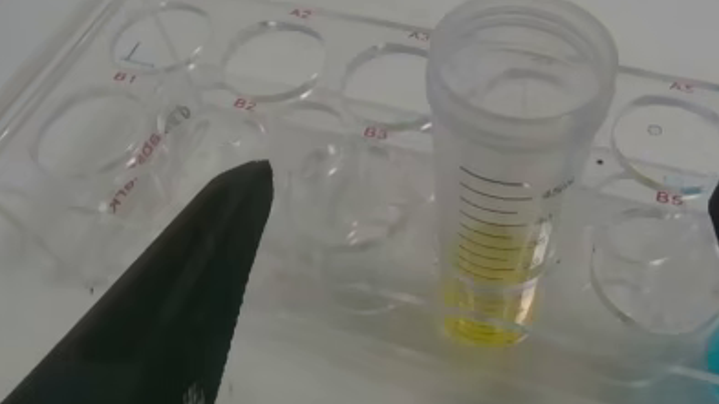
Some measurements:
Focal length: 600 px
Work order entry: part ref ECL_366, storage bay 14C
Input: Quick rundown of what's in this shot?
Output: A clear graduated tube with yellow liquid sits among the labelled circular openings of a transparent plastic rack, with a dark gripper finger reaching in from the lower left.
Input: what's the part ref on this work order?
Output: ECL_366
Input: Estimate the depth separation of pixel x=321, y=388 relative to the yellow-pigment test tube located at x=498, y=154. Answer in mm.
Output: My estimate is 94mm.
